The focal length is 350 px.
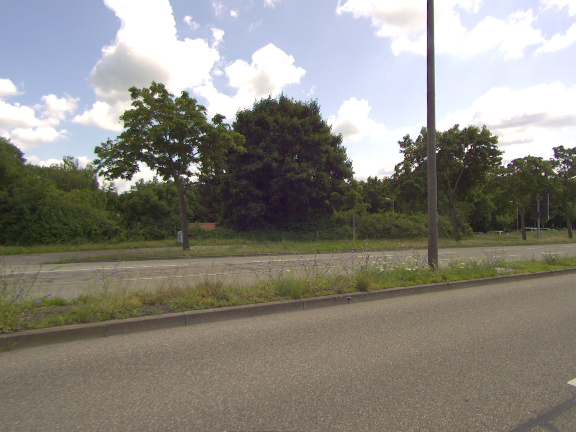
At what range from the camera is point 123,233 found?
24.1m

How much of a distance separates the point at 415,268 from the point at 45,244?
841 inches

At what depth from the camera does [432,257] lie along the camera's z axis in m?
8.96

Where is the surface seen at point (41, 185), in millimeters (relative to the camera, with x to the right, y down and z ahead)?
(-15090, -1788, 20946)

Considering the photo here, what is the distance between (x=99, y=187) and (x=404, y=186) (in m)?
40.7

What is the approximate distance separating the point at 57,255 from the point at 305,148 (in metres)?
19.5

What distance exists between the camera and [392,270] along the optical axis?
26.7ft

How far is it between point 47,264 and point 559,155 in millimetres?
55395

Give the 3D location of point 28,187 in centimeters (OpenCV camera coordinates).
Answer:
(-1574, -166, 2076)

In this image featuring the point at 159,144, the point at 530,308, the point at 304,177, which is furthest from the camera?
the point at 304,177

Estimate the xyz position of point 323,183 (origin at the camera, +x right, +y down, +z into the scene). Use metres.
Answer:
(2.84, -2.61, 29.36)

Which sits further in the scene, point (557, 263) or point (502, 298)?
point (557, 263)

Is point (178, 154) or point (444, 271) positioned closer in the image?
point (444, 271)

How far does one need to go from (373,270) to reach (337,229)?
2466cm

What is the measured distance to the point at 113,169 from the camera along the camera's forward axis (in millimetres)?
18526

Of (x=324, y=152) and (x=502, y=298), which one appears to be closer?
(x=502, y=298)

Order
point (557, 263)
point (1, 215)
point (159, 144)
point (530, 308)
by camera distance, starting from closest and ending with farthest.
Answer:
1. point (530, 308)
2. point (557, 263)
3. point (159, 144)
4. point (1, 215)

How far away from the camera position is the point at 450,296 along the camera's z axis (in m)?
7.13

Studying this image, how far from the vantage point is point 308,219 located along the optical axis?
30.7 meters

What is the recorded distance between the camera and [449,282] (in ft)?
26.9

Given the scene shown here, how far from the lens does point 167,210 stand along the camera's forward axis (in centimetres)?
2715

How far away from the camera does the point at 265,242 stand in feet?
74.7

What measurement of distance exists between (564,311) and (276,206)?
29.0m
